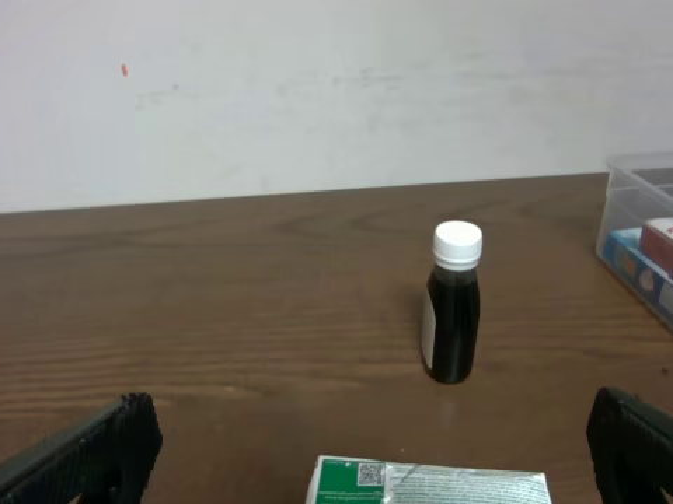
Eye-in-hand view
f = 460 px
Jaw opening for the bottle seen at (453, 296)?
3.4 cm

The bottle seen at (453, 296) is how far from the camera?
29.0 cm

